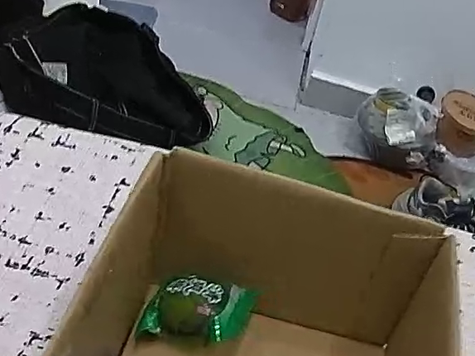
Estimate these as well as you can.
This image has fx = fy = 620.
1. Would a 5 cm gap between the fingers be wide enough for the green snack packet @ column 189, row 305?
Yes
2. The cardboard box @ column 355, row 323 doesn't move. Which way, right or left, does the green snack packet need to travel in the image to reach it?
right
